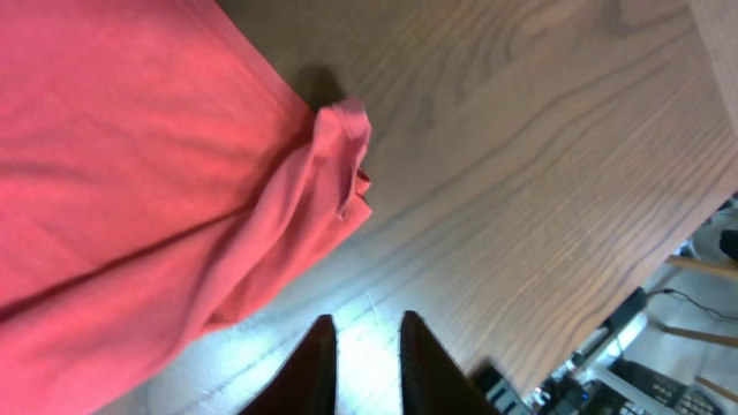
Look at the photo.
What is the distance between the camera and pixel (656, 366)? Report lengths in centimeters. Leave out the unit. 161
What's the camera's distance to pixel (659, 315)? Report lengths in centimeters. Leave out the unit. 157
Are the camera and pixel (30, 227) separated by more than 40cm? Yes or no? No.
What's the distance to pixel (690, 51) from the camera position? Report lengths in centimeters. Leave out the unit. 35
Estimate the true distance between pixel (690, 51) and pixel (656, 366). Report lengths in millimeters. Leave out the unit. 1805
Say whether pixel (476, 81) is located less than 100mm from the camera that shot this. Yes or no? No.
